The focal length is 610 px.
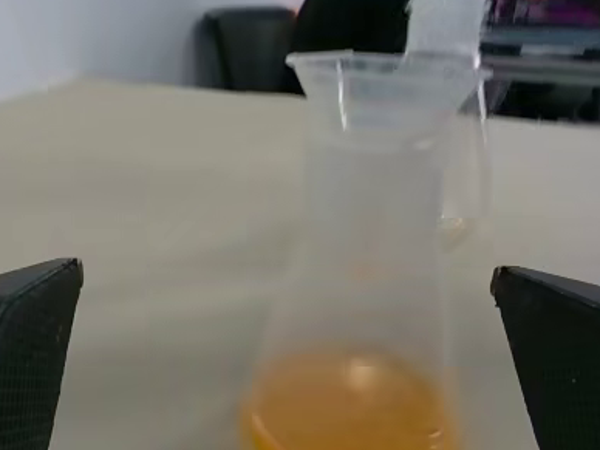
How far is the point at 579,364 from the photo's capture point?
3.16 inches

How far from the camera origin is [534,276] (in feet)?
0.308

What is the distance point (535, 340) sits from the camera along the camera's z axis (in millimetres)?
92

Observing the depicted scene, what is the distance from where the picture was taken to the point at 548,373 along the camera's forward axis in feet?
0.285

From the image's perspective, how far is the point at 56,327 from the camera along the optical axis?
0.087 m

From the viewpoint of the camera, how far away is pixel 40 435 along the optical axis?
0.256ft
